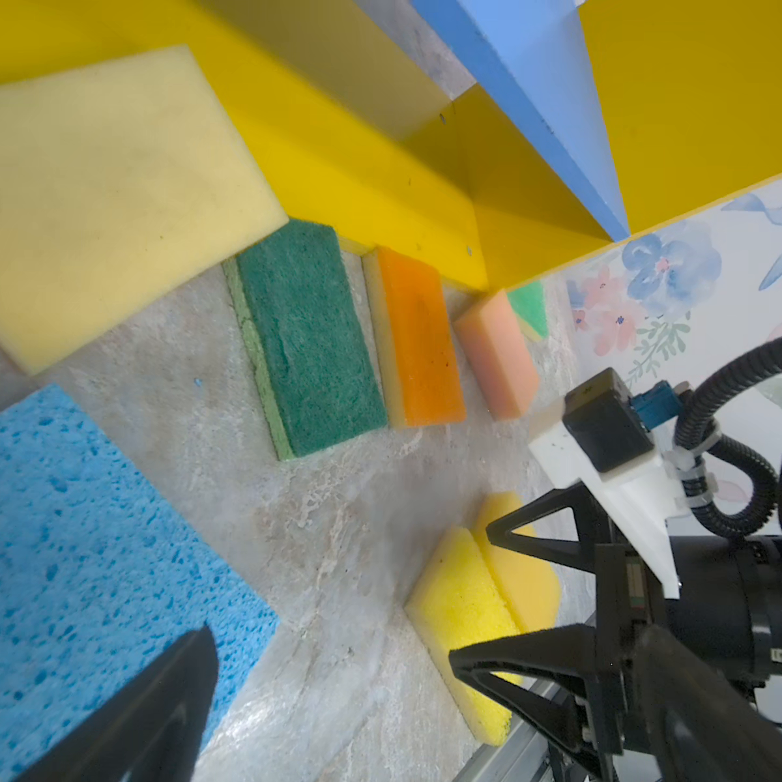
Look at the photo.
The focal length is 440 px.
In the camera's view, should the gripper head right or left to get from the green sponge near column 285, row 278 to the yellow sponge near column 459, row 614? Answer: Right.
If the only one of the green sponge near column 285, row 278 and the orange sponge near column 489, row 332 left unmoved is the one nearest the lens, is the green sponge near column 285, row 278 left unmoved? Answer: Yes.
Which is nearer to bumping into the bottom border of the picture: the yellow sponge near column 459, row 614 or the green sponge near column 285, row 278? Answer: The yellow sponge.
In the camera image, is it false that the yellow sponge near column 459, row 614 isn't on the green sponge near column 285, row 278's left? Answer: No.
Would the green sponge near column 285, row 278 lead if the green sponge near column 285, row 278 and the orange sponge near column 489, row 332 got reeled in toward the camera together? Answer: Yes.
